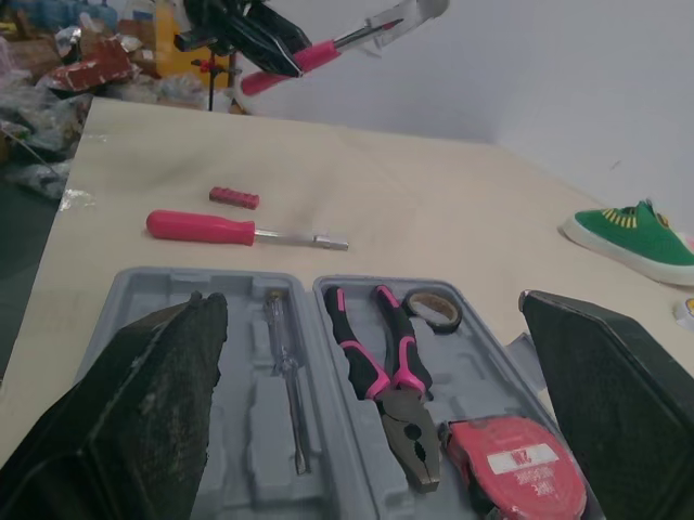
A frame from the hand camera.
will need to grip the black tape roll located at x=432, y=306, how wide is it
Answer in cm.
4 centimeters.
